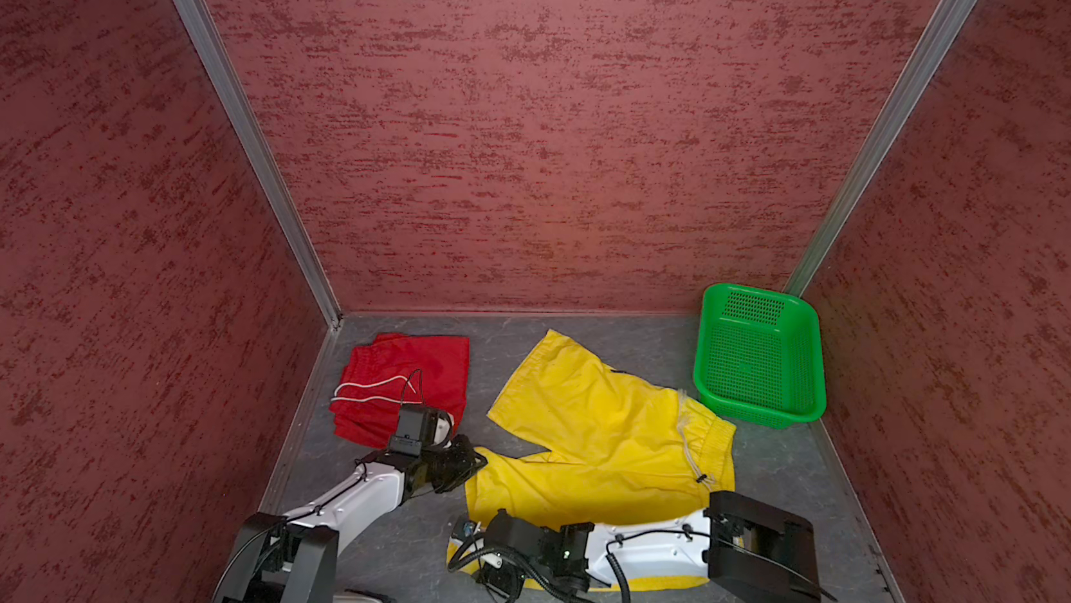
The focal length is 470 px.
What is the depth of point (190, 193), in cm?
75.8
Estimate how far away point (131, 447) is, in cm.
64.6
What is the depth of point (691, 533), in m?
0.496
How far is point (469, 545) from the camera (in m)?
0.680
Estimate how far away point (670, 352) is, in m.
1.156
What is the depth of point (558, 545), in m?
0.659
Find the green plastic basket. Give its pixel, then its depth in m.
(759, 360), 1.137 m
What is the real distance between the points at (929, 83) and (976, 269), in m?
0.350
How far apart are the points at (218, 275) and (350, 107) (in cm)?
38.9
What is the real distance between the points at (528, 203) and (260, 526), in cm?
78.8
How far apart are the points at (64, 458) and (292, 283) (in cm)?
60.7
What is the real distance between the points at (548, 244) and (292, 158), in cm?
56.2
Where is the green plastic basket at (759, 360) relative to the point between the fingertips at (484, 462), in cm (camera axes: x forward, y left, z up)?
23.4, -64.7, 19.8
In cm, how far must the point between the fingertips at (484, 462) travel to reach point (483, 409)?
15.7
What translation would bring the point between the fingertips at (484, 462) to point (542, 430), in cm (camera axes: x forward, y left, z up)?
11.0, -11.5, 4.6
